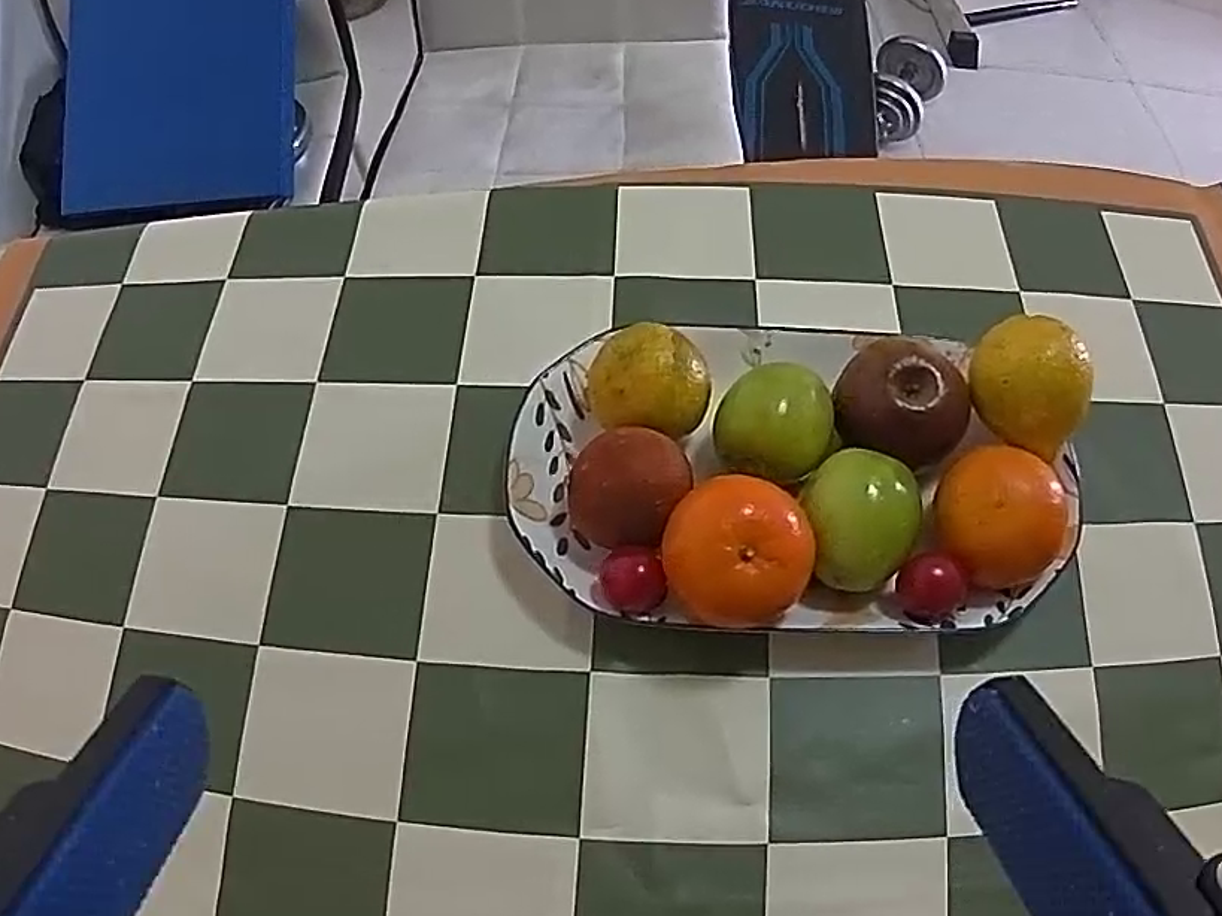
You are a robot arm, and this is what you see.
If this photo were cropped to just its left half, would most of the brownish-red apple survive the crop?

no

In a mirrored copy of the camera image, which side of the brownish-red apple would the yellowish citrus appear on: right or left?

right

